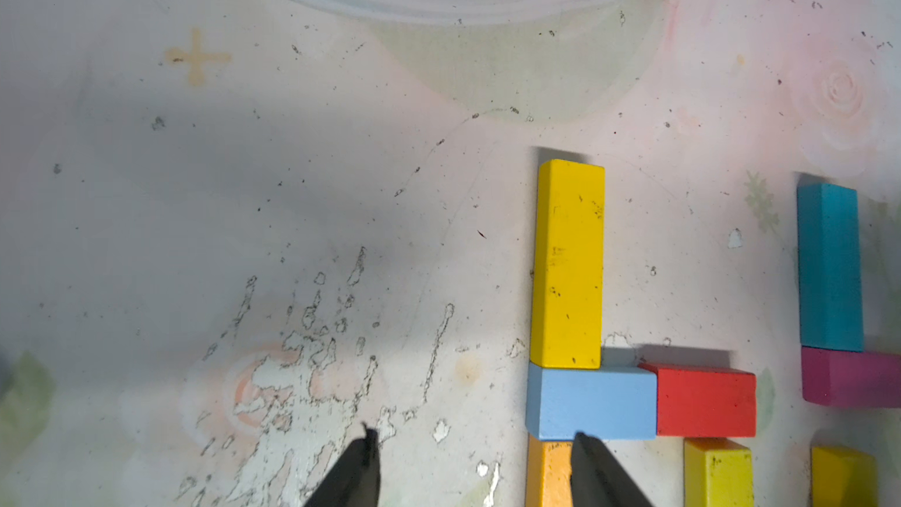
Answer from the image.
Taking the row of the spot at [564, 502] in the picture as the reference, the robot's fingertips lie above it.
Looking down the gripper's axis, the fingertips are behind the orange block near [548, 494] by 37 millimetres.
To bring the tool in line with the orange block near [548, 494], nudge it right.
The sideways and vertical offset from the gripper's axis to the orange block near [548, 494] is 31 millimetres right and 89 millimetres down.
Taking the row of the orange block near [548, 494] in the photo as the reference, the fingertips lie above it.
